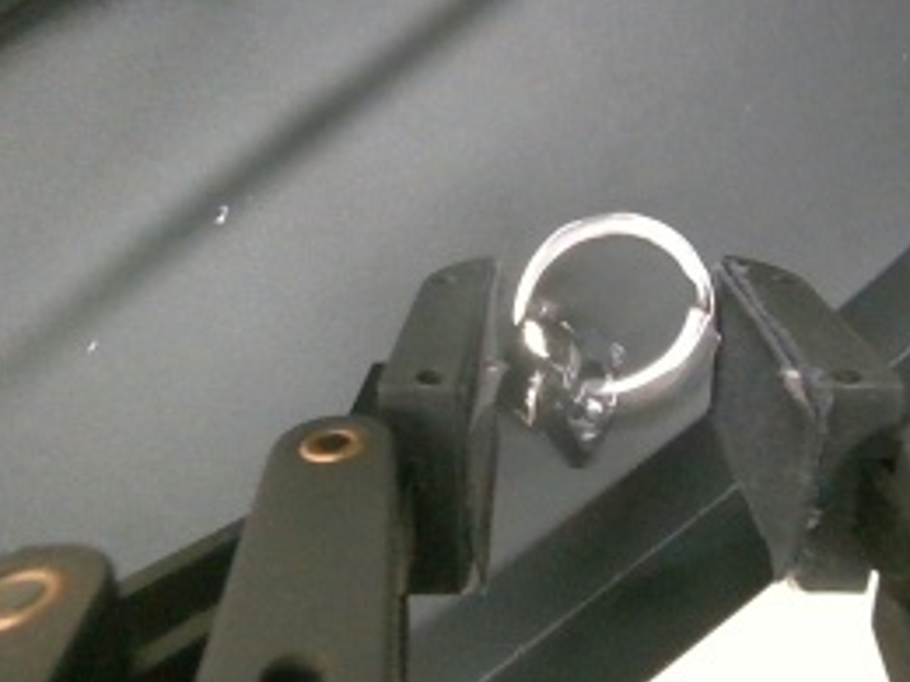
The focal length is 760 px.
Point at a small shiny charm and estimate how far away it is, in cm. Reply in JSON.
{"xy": [568, 382], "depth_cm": 12.7}
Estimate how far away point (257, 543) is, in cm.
5.8
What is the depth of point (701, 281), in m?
0.138
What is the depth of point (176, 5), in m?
0.134
